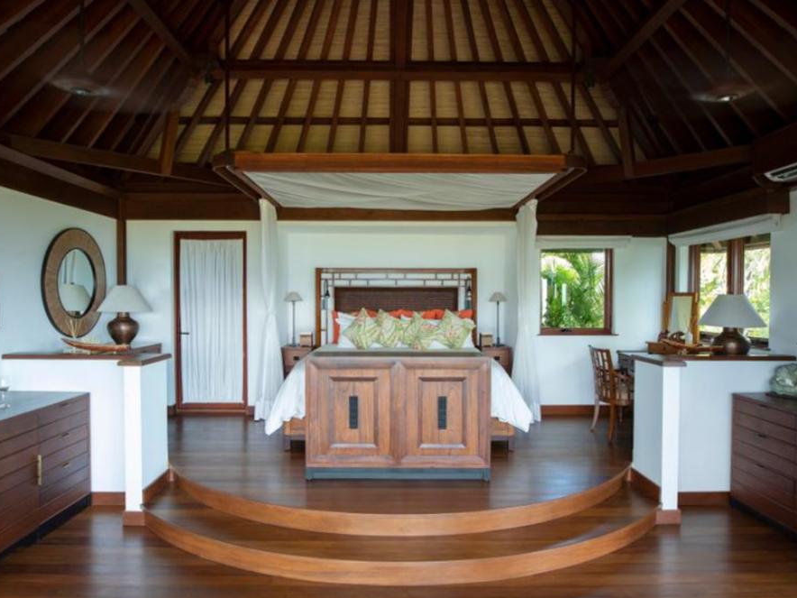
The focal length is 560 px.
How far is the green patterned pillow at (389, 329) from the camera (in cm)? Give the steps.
Edges: (389, 312), (389, 348)
Physical span ~ 34.8 cm
Span in the image = 348 - 312 = 36 px
Distance from the camera = focal length * physical span / span in the image = 560 * 34.8 / 36 = 541.3 cm
